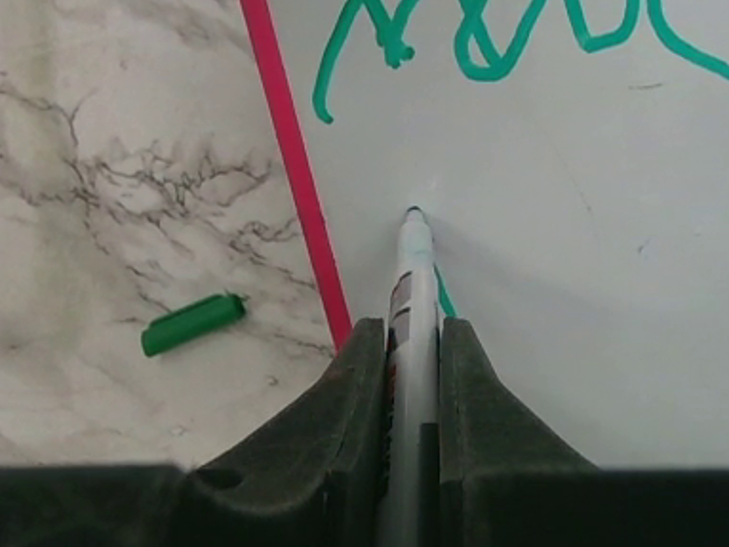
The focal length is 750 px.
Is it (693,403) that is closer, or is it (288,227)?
(693,403)

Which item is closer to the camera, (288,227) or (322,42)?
(322,42)

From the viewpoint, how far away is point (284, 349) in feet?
1.019

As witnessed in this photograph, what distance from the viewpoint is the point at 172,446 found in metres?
0.316

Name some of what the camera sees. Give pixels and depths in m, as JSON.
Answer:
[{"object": "marker", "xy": [412, 271], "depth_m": 0.163}]

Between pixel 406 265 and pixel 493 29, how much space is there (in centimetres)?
5.6

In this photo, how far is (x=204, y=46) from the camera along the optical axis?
0.334 meters

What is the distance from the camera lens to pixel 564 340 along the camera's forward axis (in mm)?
193

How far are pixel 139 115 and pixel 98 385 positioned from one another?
117mm

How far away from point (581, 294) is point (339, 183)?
0.067 metres

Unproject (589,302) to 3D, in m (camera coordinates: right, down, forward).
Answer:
(0.058, 0.007, 0.187)

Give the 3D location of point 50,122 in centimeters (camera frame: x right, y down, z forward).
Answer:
(-13.9, -6.7, 34.5)

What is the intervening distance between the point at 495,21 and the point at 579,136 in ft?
0.108

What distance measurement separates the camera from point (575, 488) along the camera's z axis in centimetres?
3.9

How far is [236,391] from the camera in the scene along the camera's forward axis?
1.026 feet

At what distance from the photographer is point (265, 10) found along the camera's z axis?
166mm

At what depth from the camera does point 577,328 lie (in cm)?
19.1
